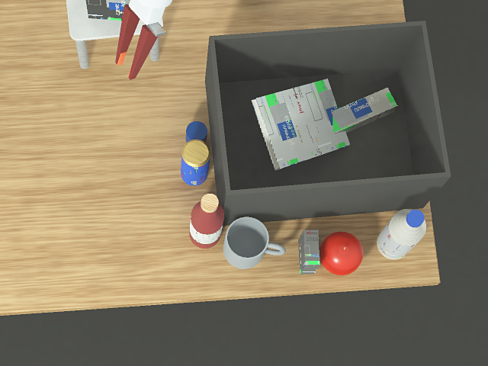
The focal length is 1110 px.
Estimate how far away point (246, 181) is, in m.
2.155
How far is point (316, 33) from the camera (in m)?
2.022
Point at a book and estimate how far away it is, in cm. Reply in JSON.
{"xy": [299, 123], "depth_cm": 210.2}
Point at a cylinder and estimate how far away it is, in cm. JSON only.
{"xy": [196, 131], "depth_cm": 213.1}
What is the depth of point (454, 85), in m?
3.110
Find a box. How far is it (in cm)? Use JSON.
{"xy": [309, 252], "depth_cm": 204.0}
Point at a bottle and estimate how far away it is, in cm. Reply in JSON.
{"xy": [206, 222], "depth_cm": 195.9}
